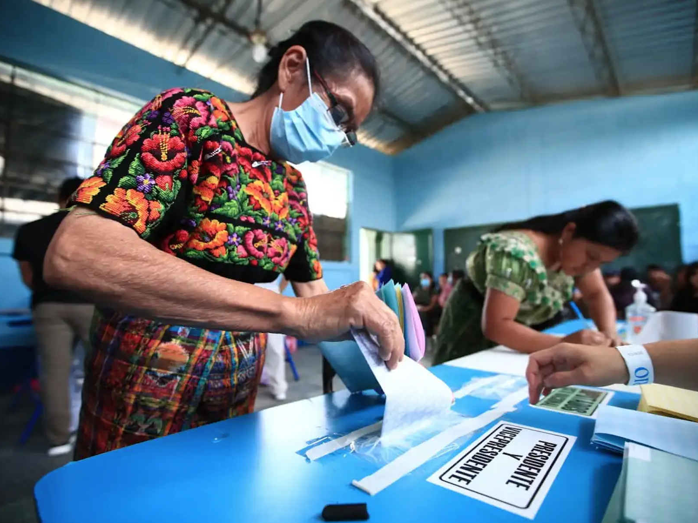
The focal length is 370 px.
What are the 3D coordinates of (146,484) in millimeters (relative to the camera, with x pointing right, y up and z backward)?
(-234, -258, -430)

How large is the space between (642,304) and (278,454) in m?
1.96

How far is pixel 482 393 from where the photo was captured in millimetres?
800

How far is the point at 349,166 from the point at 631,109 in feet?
11.9

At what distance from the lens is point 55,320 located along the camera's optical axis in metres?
2.09

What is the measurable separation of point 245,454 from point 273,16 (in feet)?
13.3

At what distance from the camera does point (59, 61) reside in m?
3.27

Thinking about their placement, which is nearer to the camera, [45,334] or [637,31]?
[45,334]

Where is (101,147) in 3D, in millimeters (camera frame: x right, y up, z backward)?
(-2337, 1080, -3521)

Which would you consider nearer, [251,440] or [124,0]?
[251,440]

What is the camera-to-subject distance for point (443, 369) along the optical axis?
1.04 m

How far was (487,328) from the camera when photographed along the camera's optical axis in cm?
125

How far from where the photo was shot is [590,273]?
166cm

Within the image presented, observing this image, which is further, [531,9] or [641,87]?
[641,87]

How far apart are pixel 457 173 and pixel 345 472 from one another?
5.62m

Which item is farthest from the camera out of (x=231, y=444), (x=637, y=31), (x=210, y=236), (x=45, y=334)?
(x=637, y=31)

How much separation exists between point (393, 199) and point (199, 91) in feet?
19.4

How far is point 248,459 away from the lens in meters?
0.50

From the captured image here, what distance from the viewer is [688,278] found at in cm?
359

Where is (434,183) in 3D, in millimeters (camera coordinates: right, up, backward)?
(1389, 1260, -5894)

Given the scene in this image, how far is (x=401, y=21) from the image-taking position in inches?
146

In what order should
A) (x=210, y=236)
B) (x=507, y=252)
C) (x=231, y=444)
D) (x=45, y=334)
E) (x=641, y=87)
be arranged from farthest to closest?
(x=641, y=87)
(x=45, y=334)
(x=507, y=252)
(x=210, y=236)
(x=231, y=444)

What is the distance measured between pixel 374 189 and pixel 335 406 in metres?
5.68
